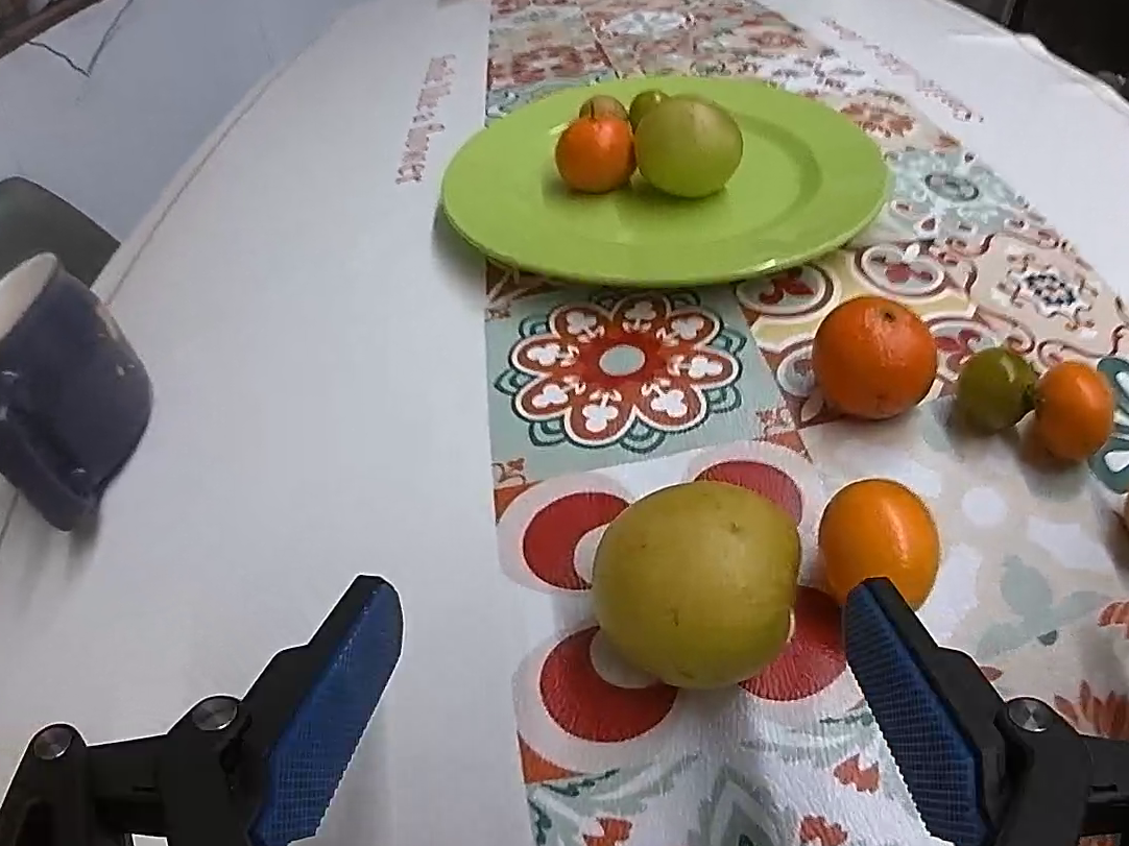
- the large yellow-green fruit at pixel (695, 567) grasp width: 4.4 cm
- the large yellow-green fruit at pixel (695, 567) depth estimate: 12.9 cm
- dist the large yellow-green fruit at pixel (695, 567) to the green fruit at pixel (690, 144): 20.3 cm
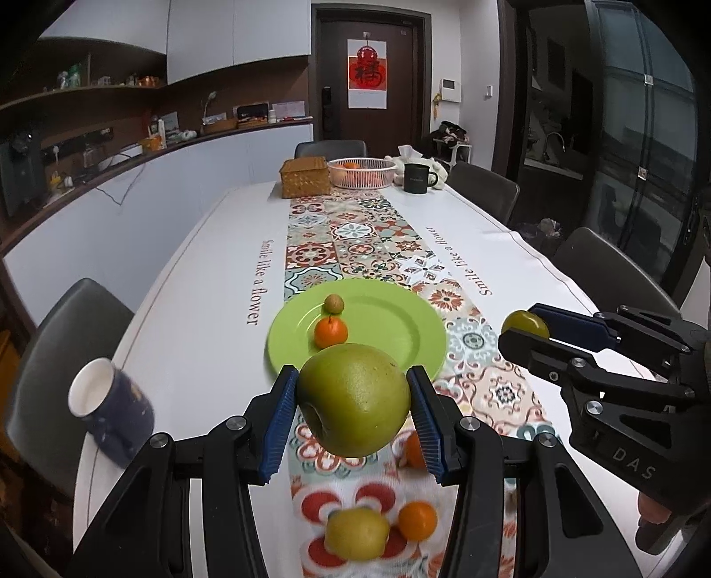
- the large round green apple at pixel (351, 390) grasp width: 4.5 cm
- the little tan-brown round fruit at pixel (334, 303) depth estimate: 36.9 cm
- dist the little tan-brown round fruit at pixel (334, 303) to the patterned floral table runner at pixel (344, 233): 28.5 cm
